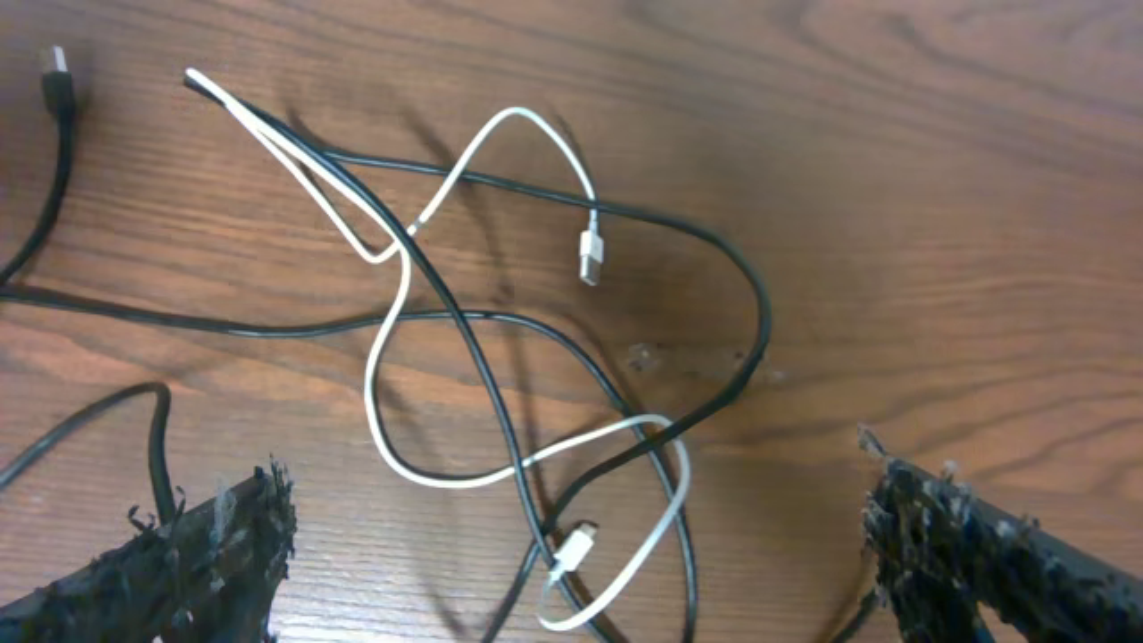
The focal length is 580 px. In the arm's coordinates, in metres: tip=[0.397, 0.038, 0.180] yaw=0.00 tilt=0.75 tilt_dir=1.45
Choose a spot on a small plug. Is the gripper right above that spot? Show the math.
Small plug: pixel (58, 86)
Going straight down, the gripper lands at: (522, 514)
Error right in the image ≈ -0.246 m
Error up in the image ≈ 0.206 m
Image right, in the arm's axes = (cos(yaw), sin(yaw)) = (cos(0.00), sin(0.00)) = (1.000, 0.000)
Image up, in the arm's axes = (-sin(yaw), cos(yaw)) = (0.000, 1.000)
Move = error right × image right + error up × image up = -0.246 × (1.000, 0.000) + 0.206 × (0.000, 1.000) = (-0.246, 0.206) m
Target = tip + move = (0.397, 0.038) + (-0.246, 0.206) = (0.151, 0.244) m
Distance to move = √((-0.246)² + 0.206²) = 0.321 m
Lined up (within 0.02 m)? 0.321 ≥ 0.02, so no
